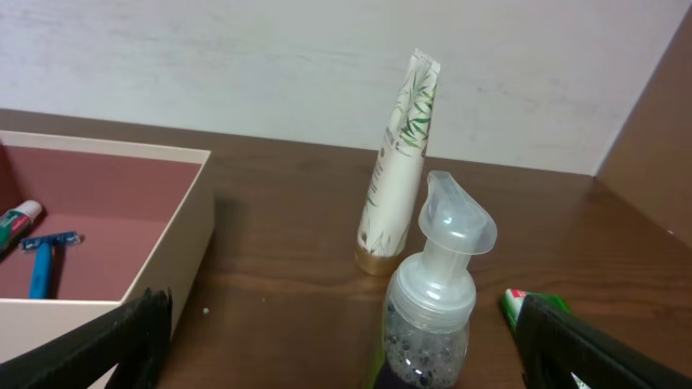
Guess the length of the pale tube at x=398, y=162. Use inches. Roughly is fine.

8 inches

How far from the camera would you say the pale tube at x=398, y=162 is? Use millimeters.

289 millimeters

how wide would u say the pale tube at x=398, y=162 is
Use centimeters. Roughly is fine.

4 centimeters

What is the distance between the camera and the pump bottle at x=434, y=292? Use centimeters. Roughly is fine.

17 centimeters

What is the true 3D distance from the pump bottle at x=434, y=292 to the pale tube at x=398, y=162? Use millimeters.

143 millimeters

